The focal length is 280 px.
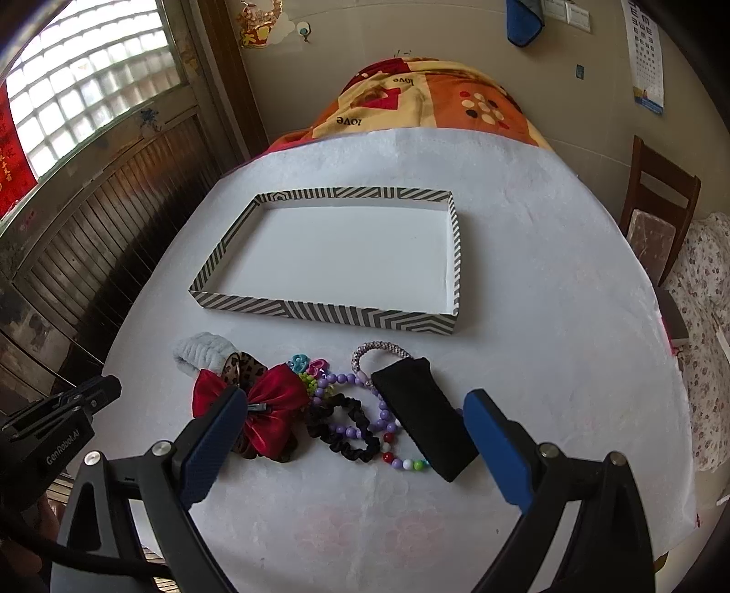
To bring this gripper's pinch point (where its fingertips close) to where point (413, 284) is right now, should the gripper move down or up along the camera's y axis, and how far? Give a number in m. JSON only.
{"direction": "up", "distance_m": 0.067}

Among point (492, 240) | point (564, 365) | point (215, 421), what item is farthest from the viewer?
point (492, 240)

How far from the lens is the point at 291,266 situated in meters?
0.365

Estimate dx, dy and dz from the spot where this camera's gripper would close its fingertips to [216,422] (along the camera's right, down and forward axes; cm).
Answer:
(-4.8, 0.2, -4.6)

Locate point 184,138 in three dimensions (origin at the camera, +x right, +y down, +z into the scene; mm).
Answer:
(-436, -448, 524)

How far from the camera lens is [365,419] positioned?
215 millimetres

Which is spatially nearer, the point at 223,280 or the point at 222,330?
the point at 222,330

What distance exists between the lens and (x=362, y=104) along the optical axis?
0.512 meters

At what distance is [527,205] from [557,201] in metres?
0.075

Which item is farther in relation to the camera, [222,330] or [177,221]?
[177,221]

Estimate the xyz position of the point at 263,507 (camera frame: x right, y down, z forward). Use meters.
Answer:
(-0.080, 0.176, 0.197)

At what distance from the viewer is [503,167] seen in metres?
0.406

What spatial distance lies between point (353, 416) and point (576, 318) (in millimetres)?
283

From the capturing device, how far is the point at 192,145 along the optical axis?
0.561 metres

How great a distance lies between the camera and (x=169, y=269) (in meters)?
0.419

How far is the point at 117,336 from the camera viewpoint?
13.64 inches

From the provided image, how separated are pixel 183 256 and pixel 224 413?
1.479ft

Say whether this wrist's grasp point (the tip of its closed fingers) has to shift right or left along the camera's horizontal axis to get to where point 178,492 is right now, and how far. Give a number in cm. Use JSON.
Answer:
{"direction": "left", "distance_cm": 4.9}

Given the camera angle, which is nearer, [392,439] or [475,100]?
[392,439]

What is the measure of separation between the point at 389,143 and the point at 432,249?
0.839ft

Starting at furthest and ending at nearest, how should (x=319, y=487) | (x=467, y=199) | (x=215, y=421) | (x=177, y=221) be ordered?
(x=177, y=221) → (x=467, y=199) → (x=319, y=487) → (x=215, y=421)

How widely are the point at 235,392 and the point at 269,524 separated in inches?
7.15

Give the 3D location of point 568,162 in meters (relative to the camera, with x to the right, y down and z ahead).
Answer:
(0.704, -0.488, 0.607)

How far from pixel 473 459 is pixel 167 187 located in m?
0.766

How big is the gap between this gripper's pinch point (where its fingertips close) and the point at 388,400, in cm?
9.8

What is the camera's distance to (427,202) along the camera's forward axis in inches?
15.31

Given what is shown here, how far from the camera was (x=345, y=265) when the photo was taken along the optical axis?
0.352m
